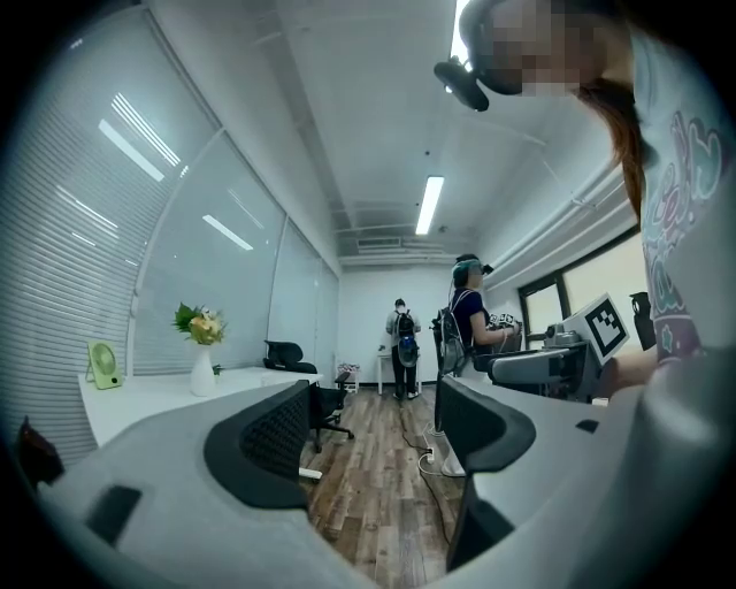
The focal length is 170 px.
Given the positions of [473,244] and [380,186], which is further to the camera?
[473,244]

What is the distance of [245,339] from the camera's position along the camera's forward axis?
3.703 ft

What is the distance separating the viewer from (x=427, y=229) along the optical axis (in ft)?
8.782

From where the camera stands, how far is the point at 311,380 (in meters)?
0.984

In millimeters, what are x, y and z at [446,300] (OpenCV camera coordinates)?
(1581, 124, 3628)

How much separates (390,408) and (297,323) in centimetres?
178.3

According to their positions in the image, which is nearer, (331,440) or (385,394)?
(331,440)

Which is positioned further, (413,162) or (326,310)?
(326,310)

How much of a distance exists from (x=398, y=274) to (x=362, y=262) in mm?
829

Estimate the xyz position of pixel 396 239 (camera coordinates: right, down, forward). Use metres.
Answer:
(0.425, -1.081, 3.278)

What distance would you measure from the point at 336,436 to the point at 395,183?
344.9 centimetres

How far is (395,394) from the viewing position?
9.426ft

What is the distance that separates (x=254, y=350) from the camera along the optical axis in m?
1.219

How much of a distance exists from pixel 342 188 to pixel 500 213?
2717 millimetres

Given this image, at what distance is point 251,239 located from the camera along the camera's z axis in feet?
3.927

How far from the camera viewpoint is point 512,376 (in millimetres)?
135

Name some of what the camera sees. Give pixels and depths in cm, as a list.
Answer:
- backpack [403, 339]: 263.2 cm

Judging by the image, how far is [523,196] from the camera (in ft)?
5.993
